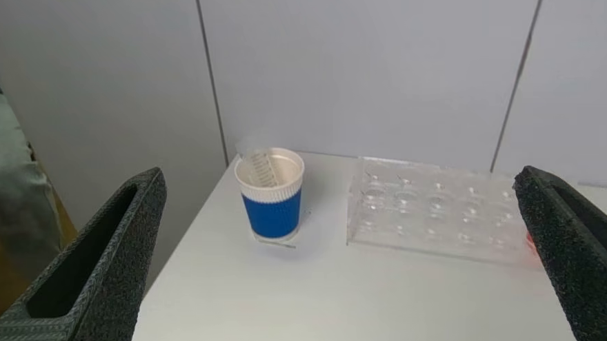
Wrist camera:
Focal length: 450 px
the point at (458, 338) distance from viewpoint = 42.2 centimetres
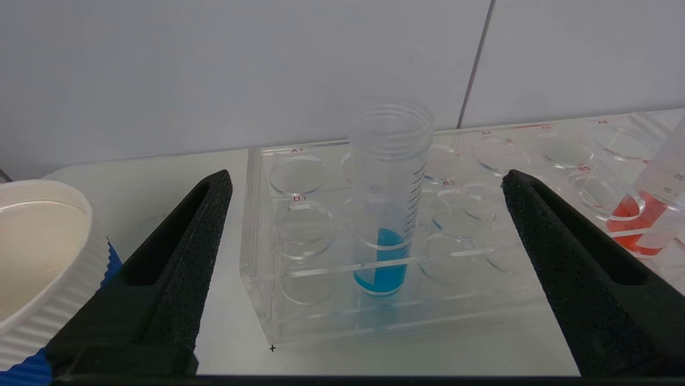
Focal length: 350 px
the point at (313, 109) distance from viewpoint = 29.1 centimetres
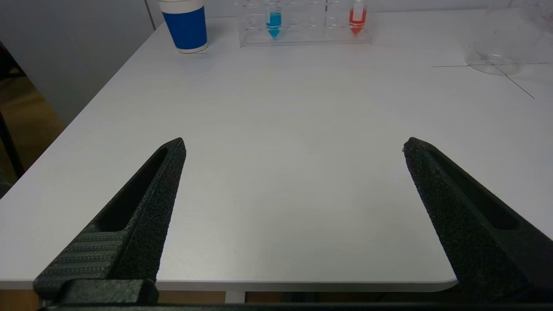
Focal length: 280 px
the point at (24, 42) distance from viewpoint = 72.2 centimetres
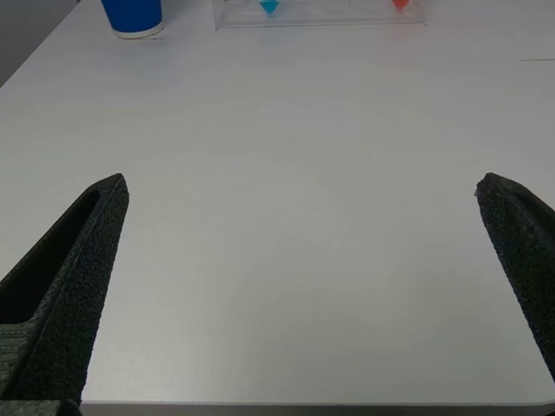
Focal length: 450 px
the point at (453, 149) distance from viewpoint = 33.0 centimetres
